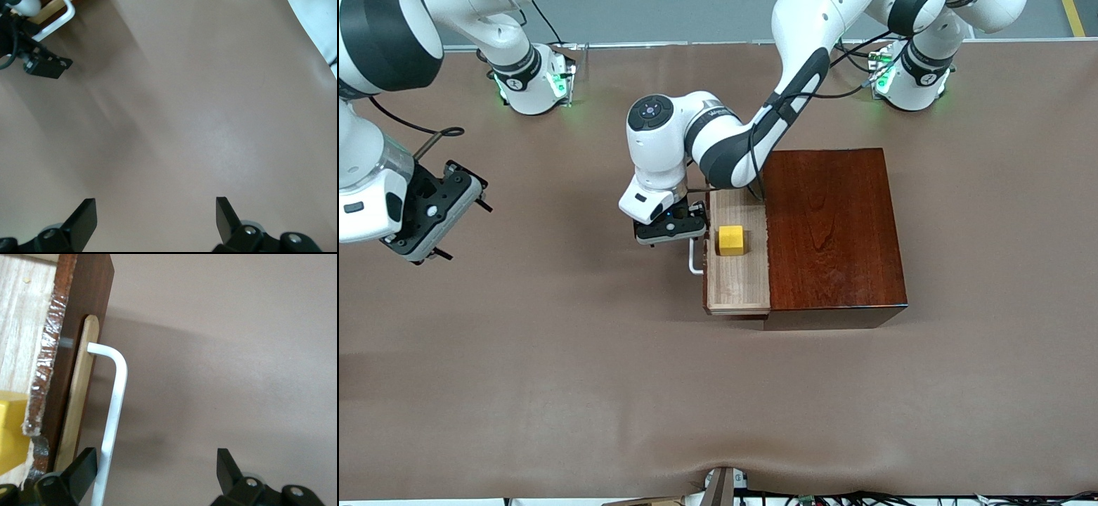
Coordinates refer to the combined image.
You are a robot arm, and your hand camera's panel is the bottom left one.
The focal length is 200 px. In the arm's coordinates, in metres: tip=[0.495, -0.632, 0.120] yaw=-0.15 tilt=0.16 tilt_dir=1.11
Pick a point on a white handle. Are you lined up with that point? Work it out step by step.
White handle: at (113, 411)
Spot straight below the gripper: (158, 431)
Error right in the picture ≈ -0.029 m
Error up in the picture ≈ 0.040 m
Picture right, in the arm's axes = (cos(yaw), sin(yaw)) = (cos(-0.15), sin(-0.15)) = (0.989, -0.149)
Picture up, in the arm's axes = (-sin(yaw), cos(yaw)) = (0.149, 0.989)
Move = error right × picture right + error up × picture up = -0.029 × (0.989, -0.149) + 0.040 × (0.149, 0.989) = (-0.023, 0.044) m
Target = tip + move = (0.495, -0.632) + (-0.023, 0.044) = (0.472, -0.588) m
Length of the move = √((-0.023)² + 0.044²) = 0.050 m
Lined up (within 0.02 m)? 0.050 ≥ 0.02, so no
